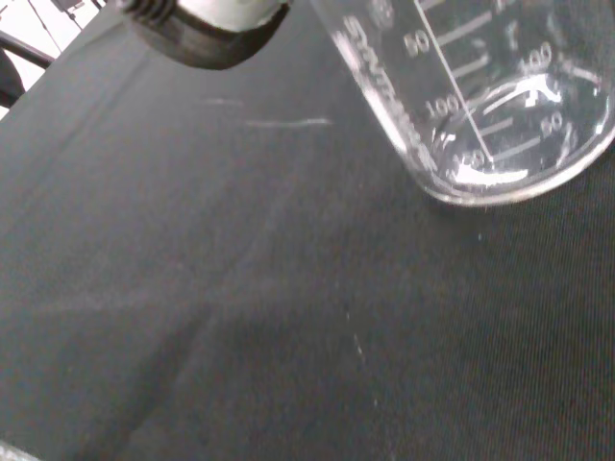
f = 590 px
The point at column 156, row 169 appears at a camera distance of 12.5 in.
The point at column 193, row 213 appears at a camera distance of 10.3 in.
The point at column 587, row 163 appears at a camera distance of 6.2 in.
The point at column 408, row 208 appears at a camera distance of 7.3 in.
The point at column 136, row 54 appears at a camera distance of 19.7 in.
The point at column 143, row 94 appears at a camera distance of 16.4 in.
